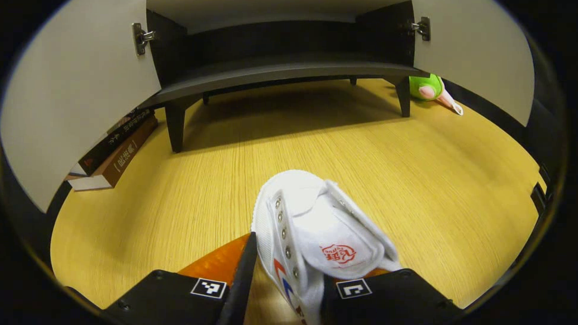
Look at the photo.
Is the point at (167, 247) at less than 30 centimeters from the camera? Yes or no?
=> Yes.
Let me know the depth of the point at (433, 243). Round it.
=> About 14 centimeters.
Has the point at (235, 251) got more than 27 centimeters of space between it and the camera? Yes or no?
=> No.
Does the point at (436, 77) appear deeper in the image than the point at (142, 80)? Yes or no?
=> Yes.
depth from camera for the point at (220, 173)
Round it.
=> About 25 centimeters.
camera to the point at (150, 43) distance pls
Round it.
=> About 16 centimeters.
